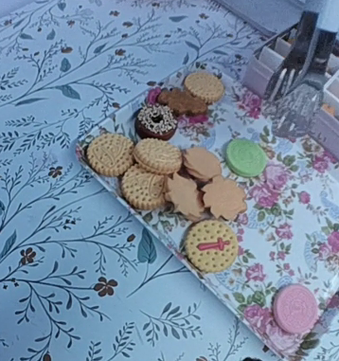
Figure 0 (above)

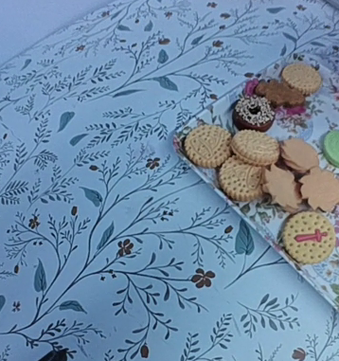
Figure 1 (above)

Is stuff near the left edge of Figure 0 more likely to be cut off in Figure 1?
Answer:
no
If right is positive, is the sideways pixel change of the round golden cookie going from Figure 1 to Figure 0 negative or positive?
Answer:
negative
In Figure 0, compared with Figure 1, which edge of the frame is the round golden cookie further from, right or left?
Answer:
right
